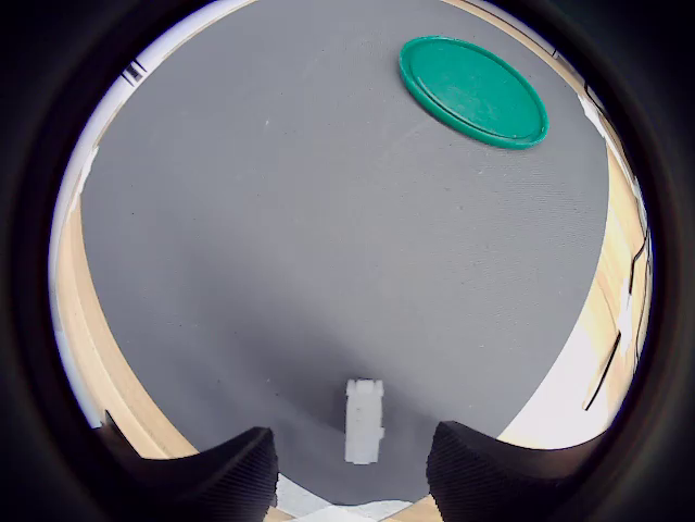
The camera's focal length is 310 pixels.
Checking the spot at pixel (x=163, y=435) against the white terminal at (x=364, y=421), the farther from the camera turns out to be the spot at pixel (x=163, y=435).
